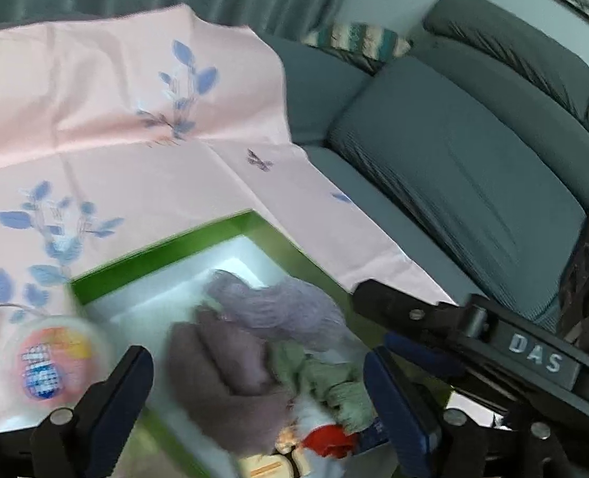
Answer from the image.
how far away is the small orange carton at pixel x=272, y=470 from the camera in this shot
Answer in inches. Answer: I'd say 7.2 in.
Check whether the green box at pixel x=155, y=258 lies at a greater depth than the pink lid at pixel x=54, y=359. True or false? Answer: True.
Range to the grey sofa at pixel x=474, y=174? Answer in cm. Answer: The camera is 63.0 cm from the grey sofa at pixel x=474, y=174.
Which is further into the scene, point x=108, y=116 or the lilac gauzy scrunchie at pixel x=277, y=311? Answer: Point x=108, y=116.
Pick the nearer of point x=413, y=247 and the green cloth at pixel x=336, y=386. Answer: Pretty sure it's the green cloth at pixel x=336, y=386.
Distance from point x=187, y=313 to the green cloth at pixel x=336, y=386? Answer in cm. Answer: 15.6 cm
